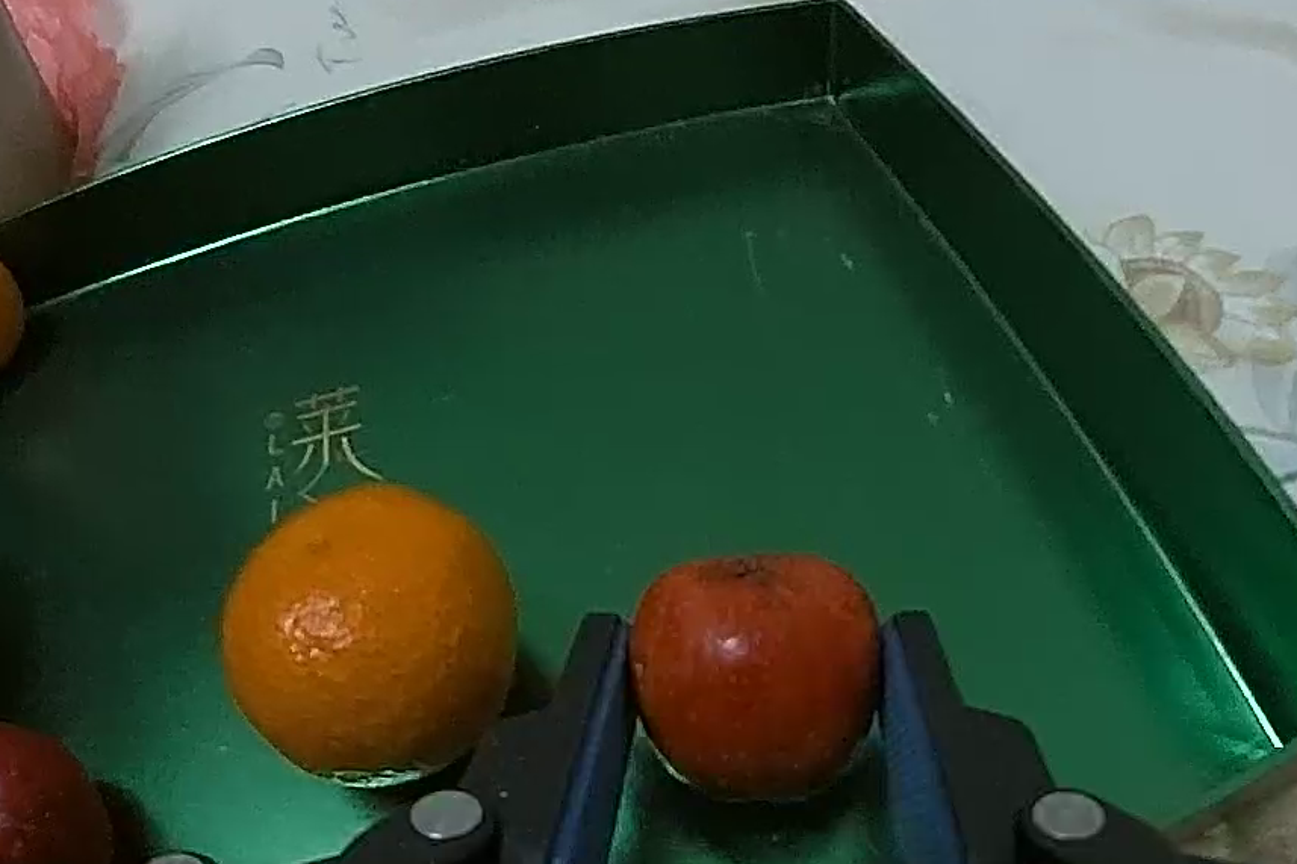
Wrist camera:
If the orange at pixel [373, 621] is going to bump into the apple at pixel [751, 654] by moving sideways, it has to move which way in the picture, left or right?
right
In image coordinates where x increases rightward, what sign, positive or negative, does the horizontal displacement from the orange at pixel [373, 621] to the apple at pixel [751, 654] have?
positive
